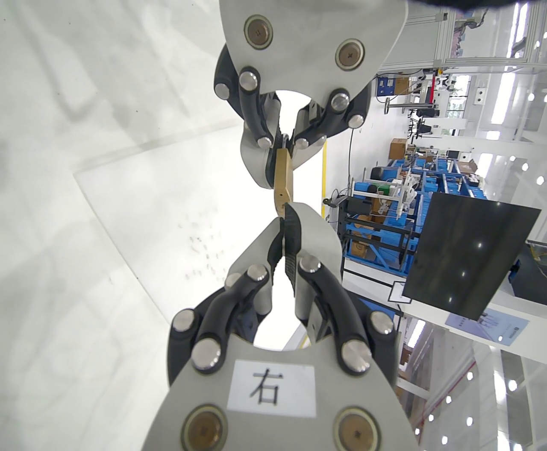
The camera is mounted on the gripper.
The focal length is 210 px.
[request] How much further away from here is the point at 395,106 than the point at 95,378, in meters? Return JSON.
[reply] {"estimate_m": 4.538}
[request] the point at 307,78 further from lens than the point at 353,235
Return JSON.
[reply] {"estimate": false}
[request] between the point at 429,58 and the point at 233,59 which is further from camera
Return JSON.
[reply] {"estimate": "point at 429,58"}
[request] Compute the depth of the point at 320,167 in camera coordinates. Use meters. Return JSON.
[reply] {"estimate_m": 0.482}
